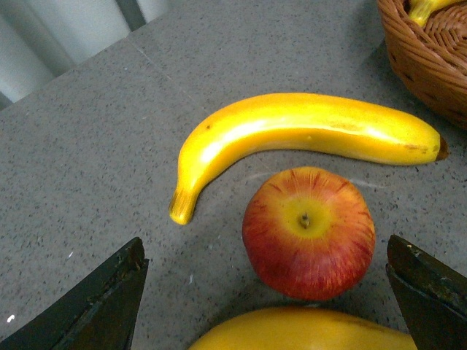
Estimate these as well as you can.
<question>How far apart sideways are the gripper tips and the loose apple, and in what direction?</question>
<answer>27 millimeters to the right</answer>
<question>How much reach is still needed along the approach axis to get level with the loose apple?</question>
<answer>29 millimeters</answer>
